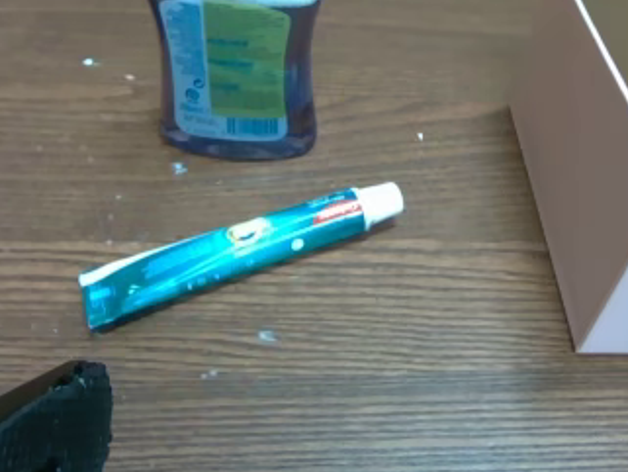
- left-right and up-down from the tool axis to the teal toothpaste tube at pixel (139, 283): 11.2 centimeters to the left, then 8.5 centimeters down.
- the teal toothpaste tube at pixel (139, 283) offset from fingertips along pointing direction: 14.7 centimeters.
